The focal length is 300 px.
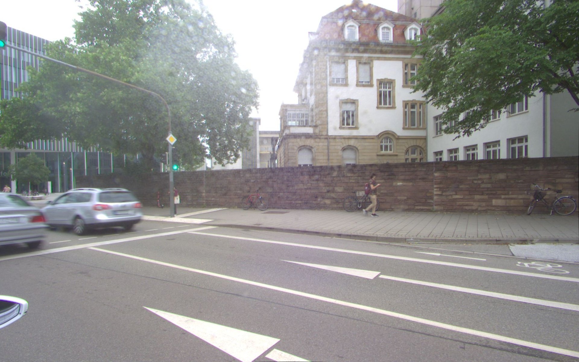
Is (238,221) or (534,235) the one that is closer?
(534,235)

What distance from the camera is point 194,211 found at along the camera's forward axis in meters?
16.9

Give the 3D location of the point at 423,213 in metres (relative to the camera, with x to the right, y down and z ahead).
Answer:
(6.07, 1.17, 13.44)

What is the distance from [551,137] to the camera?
18152 mm

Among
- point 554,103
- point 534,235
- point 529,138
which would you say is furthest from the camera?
point 529,138

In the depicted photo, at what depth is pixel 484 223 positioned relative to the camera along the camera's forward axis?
10341mm

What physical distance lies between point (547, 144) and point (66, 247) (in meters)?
24.5

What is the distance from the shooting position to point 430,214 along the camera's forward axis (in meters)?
13.0

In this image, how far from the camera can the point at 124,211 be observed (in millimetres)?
9499

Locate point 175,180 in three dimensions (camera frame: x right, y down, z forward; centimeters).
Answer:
(-761, -36, 1971)

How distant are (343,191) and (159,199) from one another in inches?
495

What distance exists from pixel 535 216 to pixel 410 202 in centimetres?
463

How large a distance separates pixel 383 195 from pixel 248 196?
7310 millimetres

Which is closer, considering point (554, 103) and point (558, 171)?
point (558, 171)

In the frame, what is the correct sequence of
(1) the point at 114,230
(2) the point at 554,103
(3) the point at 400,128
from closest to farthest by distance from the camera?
(1) the point at 114,230, (2) the point at 554,103, (3) the point at 400,128

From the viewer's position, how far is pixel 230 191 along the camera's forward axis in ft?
58.9

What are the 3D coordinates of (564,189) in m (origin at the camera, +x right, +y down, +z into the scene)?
(10.98, 0.11, 11.82)

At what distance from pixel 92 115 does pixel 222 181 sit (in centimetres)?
803

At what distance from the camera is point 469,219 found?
37.7 ft

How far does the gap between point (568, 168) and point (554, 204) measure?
1459mm

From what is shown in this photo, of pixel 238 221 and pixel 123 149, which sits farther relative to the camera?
pixel 123 149

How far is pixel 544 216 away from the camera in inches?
457

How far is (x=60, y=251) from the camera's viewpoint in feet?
23.1
